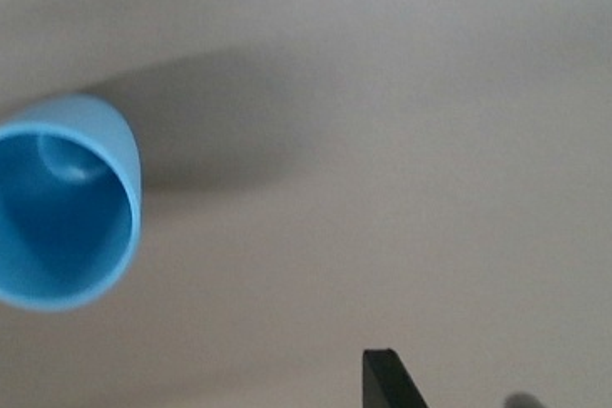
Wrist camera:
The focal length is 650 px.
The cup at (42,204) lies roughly 193 millimetres from the fingertips.
